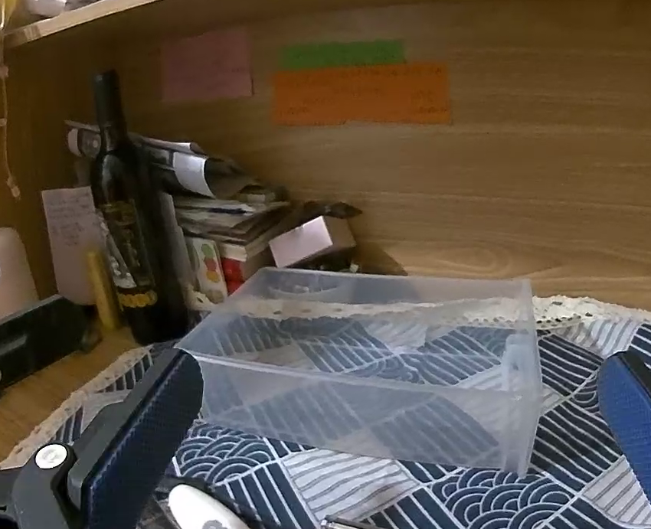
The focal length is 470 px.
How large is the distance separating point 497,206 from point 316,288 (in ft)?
0.679

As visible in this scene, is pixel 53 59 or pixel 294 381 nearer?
pixel 294 381

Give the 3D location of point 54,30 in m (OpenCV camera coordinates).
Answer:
(-0.271, -0.213, 0.360)

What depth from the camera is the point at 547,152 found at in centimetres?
42.8

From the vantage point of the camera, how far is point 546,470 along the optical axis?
0.907ft

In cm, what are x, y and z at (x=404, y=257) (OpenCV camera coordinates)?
(9.0, -0.8, 53.9)

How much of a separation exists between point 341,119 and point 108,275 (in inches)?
12.83

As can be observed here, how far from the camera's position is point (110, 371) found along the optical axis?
0.437 m

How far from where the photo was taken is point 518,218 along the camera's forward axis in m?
0.467

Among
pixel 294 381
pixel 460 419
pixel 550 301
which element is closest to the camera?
pixel 460 419

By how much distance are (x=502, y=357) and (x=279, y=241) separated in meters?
0.258

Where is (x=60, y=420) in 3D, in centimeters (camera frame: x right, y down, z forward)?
(-24.3, 14.2, 36.2)

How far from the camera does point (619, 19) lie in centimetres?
34.1

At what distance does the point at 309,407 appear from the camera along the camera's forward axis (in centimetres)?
31.2

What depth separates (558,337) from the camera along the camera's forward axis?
416 millimetres

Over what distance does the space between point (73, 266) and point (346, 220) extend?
0.346 metres

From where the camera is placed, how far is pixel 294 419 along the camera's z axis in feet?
1.059

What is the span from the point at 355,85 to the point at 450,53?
0.109 metres

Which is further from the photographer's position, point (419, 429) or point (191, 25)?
point (191, 25)

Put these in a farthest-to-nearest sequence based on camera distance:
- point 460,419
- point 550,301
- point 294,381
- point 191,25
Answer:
point 191,25 > point 550,301 > point 294,381 > point 460,419

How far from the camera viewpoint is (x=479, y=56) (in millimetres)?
418

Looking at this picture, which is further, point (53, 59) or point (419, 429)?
point (53, 59)

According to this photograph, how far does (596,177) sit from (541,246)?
0.315 feet
